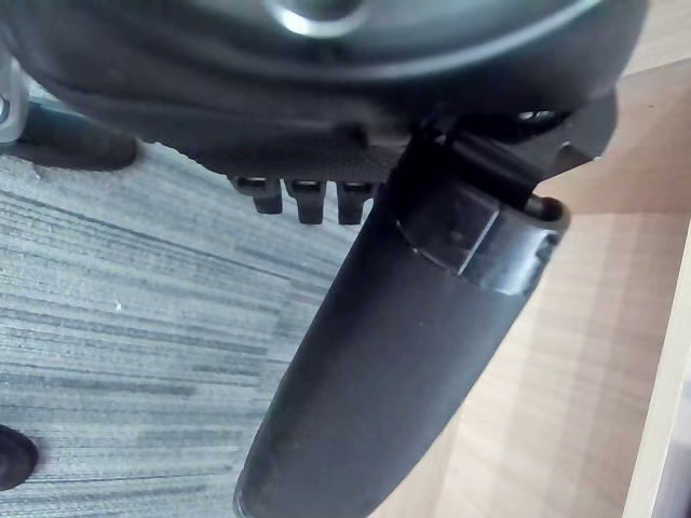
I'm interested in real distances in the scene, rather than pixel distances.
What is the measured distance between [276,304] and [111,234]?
0.799ft

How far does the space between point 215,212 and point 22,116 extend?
0.713 ft

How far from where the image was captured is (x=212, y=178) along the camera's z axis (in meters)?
0.47

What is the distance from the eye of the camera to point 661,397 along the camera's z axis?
0.26 metres

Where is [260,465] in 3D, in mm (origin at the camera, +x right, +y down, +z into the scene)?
(-20, 39, 67)

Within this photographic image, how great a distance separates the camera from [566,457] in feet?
1.93

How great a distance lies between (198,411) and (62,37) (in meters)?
0.55

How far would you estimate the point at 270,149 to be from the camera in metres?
0.06

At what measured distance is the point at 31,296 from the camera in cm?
37.6

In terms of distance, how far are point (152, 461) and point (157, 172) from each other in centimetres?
40.9

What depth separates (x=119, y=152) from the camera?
1.307 feet

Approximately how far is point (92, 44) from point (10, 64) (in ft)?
1.46

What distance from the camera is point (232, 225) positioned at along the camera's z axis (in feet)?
1.62

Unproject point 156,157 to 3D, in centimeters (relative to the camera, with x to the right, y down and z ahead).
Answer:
(-26.9, -15.8, 43.3)

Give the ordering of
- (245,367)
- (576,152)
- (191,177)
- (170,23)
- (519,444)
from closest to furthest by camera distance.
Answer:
(170,23)
(576,152)
(191,177)
(245,367)
(519,444)

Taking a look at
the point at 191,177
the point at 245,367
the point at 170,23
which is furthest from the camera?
the point at 245,367

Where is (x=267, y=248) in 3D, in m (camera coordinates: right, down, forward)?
(-0.148, -0.043, 0.528)

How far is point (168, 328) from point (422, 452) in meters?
0.49

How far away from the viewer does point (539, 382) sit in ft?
2.12

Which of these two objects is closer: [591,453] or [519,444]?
[591,453]

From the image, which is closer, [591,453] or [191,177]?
[191,177]

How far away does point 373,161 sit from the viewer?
70 mm
